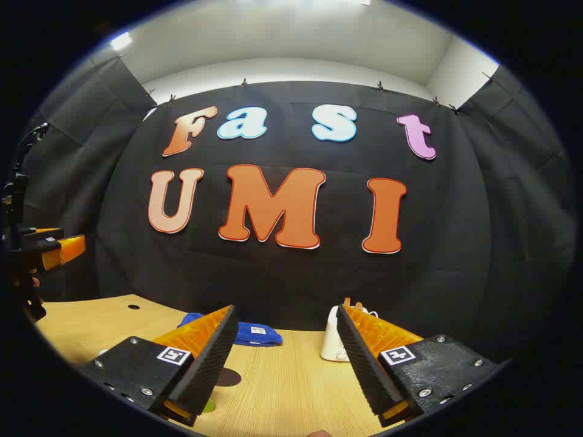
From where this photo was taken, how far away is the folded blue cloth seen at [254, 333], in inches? 20.6 in
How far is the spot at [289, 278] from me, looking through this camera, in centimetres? 63.3 cm
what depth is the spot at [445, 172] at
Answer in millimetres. 658 mm
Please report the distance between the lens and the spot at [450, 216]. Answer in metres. 0.618 m
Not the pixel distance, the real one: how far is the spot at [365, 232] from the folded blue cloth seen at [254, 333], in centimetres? 53.8 cm
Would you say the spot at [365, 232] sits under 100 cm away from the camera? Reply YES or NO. YES
